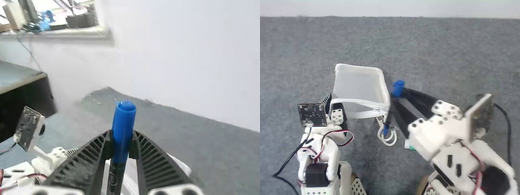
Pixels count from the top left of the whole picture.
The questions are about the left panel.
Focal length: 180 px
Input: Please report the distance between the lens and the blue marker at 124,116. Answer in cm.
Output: 11.4 centimetres
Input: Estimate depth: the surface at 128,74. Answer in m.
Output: 0.801 metres
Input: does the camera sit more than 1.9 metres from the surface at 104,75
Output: no
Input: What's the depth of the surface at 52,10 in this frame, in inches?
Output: 43.9 inches
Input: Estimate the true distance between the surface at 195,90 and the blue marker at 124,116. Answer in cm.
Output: 56.1 centimetres
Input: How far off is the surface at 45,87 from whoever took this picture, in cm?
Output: 147.8 centimetres
